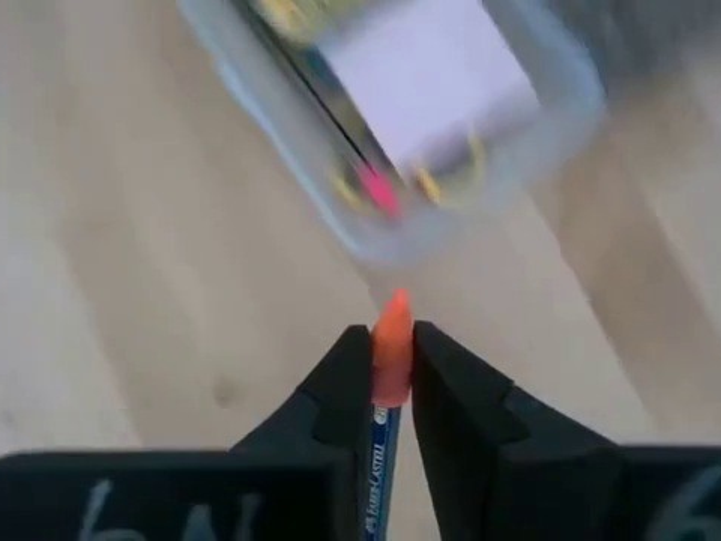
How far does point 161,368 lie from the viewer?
25.2 centimetres

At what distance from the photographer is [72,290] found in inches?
10.22

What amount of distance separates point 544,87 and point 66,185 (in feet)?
0.861

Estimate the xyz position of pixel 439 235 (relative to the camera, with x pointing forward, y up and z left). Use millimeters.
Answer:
(246, 18, -39)

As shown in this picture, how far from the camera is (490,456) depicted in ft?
0.202

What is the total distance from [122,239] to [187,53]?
0.361 feet

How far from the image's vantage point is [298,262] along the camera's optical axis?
0.252 m

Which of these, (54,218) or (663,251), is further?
(54,218)

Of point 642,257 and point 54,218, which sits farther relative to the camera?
point 54,218

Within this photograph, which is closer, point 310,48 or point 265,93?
point 310,48

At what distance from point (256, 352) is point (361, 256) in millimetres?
74

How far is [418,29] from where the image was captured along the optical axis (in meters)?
0.234

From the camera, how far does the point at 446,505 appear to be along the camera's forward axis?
80mm

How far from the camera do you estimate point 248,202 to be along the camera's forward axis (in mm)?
256

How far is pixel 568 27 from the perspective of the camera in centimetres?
24.9

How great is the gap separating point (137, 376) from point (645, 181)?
27.7 cm

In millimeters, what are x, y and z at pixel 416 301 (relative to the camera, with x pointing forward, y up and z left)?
(245, -15, -28)

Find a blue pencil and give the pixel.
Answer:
(380, 429)
